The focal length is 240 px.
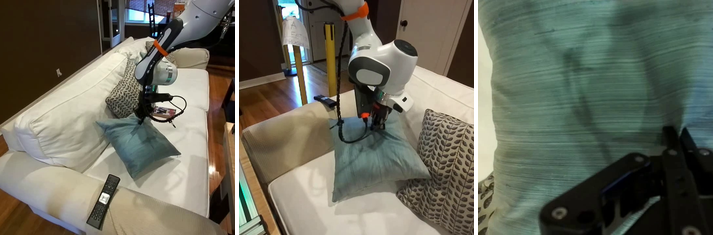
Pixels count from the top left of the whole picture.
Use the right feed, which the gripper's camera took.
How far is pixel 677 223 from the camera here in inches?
2.71

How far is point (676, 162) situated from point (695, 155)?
0.016m

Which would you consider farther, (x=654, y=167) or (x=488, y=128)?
(x=488, y=128)

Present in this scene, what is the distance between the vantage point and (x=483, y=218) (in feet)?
1.126

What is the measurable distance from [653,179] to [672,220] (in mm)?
50

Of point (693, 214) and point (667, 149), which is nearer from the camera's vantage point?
point (693, 214)

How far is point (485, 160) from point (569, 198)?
13.82 inches

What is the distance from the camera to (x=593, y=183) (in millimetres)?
102

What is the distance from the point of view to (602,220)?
9.1cm

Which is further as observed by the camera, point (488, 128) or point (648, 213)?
point (488, 128)

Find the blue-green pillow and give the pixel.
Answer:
[556,114]

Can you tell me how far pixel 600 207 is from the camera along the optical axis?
9.3 centimetres

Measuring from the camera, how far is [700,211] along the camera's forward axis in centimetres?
7.3

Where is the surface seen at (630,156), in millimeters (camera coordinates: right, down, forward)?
(18, 20, 120)

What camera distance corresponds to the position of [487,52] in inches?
14.49

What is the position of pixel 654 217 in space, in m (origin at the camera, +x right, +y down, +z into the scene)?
(0.021, 0.036, 0.083)

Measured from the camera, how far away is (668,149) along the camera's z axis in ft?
0.412

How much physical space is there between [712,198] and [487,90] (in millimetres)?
361
